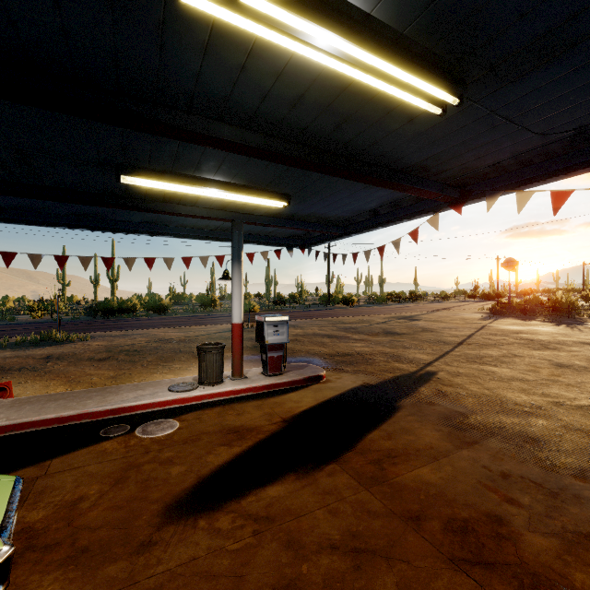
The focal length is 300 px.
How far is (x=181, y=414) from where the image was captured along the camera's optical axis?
5617 mm

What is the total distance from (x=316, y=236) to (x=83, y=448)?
813 cm

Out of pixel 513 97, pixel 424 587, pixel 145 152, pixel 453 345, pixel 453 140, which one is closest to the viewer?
pixel 424 587

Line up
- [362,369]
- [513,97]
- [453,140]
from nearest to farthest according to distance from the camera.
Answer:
1. [513,97]
2. [453,140]
3. [362,369]

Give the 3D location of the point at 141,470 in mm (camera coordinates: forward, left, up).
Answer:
(3820, 1988, -2274)

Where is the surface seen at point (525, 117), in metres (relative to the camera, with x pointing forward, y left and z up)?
(3.38, -2.63, 2.03)

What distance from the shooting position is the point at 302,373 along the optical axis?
25.5ft

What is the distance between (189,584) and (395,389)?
5.91 m

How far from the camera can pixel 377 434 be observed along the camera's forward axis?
4801 mm

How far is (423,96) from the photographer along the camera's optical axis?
2.84 metres

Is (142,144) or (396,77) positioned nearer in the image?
(396,77)

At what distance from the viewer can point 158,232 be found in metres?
8.54

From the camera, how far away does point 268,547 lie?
8.73 ft

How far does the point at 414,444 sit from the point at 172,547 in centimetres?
344

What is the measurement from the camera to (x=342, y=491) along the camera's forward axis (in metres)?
3.41

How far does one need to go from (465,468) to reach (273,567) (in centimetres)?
280

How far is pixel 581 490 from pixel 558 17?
4701 millimetres

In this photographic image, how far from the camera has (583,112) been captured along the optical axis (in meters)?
3.28

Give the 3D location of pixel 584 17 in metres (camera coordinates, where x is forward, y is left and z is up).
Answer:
(2.16, -2.13, 2.03)

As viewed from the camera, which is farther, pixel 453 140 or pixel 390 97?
pixel 453 140

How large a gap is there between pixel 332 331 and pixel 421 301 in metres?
33.2

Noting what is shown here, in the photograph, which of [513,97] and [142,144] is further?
[142,144]

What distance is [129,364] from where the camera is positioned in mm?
9219
